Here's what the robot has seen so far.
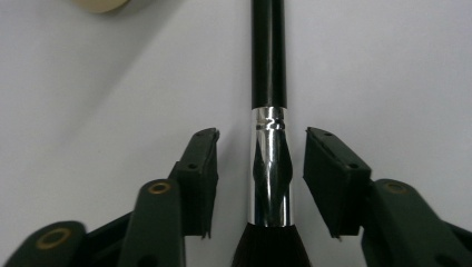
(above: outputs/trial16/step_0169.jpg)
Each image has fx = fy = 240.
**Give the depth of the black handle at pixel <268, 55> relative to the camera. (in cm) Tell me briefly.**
Roughly 9.9 centimeters from the viewpoint.

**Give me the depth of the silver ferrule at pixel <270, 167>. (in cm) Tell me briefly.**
Depth: 9.3 centimeters.

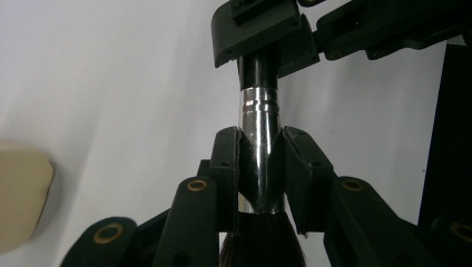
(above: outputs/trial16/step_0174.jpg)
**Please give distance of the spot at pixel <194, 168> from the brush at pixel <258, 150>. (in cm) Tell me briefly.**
Around 12.5 centimeters, point to point.

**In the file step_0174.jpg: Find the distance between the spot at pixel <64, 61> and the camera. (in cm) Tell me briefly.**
Close to 22.9 centimeters.

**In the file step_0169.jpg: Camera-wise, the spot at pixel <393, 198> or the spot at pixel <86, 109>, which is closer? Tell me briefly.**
That's the spot at pixel <393, 198>.

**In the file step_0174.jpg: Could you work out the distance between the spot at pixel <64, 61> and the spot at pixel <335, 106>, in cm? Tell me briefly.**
That's roughly 25.2 centimeters.

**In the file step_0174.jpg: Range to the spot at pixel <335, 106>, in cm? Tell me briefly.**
About 19.5 centimeters from the camera.

